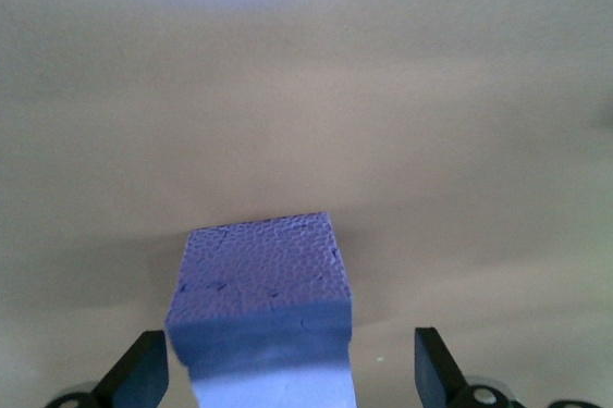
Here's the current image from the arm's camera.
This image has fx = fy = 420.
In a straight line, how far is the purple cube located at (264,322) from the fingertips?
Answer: 29 mm
